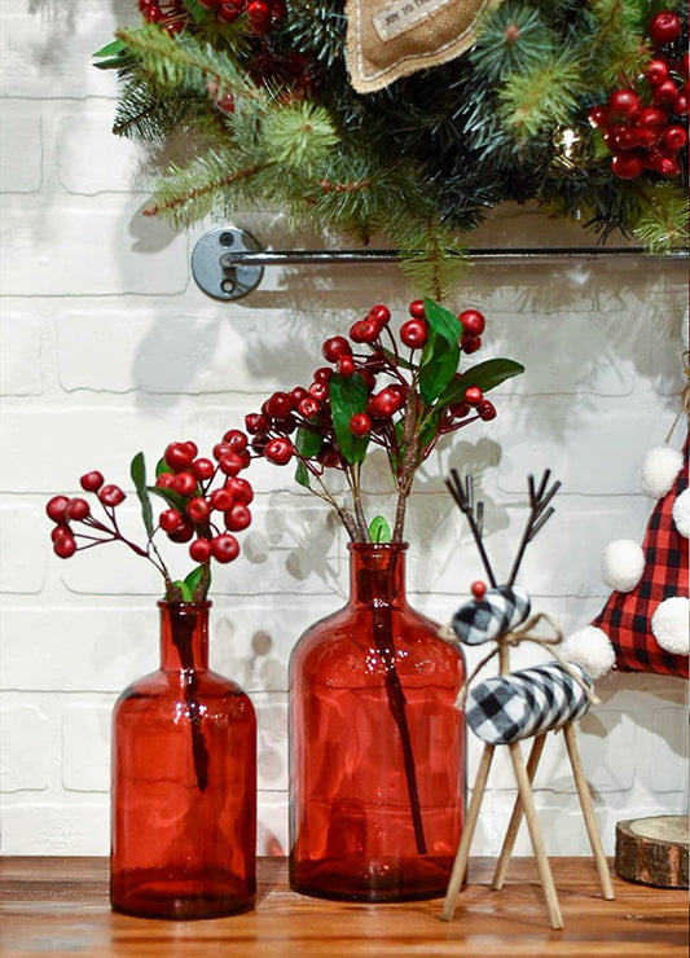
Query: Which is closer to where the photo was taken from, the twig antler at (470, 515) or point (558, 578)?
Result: The twig antler at (470, 515) is the nearer one.
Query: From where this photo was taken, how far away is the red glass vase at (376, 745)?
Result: It's roughly 141.9 cm from the lens.
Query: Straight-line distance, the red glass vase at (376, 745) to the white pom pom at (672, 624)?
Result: Close to 23.5 cm.
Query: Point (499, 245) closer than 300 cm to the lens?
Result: yes
